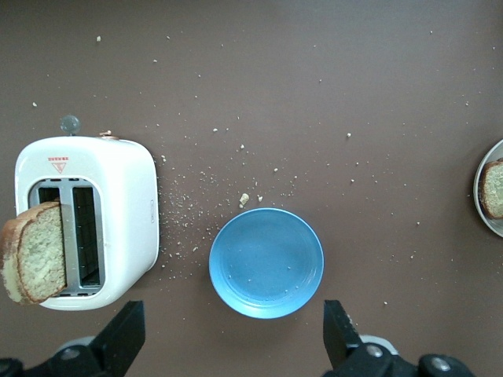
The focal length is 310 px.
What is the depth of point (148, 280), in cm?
54.5
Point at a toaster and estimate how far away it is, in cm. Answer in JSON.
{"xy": [102, 177], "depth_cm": 36.5}
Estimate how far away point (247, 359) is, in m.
0.566
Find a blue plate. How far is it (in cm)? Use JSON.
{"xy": [266, 255], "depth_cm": 54.0}
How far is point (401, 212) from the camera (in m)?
0.543
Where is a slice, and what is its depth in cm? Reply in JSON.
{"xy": [32, 251], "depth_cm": 33.0}
